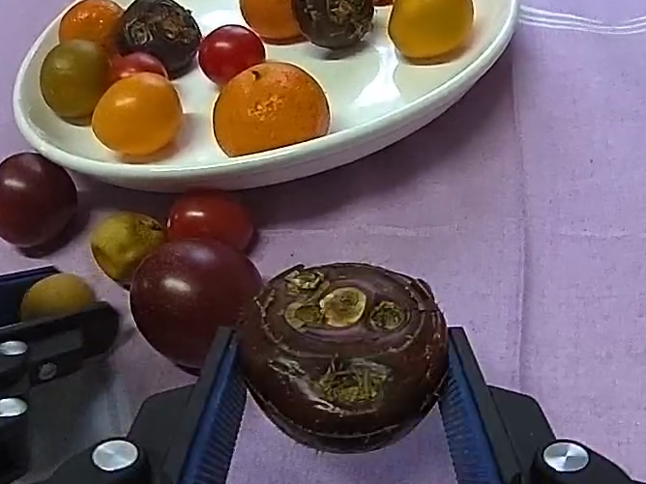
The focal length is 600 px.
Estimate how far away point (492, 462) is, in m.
0.078
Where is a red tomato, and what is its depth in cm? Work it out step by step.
Location: (234, 47)
Edge pixels: (201, 67), (257, 34)
Size in the image = √((257 − 201)² + (67 − 34)²) = 65 px
Actual size ≈ 3.0 cm
Depth = focal length × actual size ÷ size in the image = 600 × 3.0 ÷ 65 = 27.7 cm
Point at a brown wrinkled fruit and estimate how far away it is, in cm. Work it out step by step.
Location: (341, 344)
Edge pixels: (241, 357), (446, 357)
Size in the image = 446 − 241 = 205 px
Actual size ≈ 3.9 cm
Depth = focal length × actual size ÷ size in the image = 600 × 3.9 ÷ 205 = 11.4 cm
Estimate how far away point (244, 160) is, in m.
0.195
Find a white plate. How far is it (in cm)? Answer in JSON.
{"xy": [374, 96], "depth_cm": 26.0}
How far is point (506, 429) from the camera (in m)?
0.085
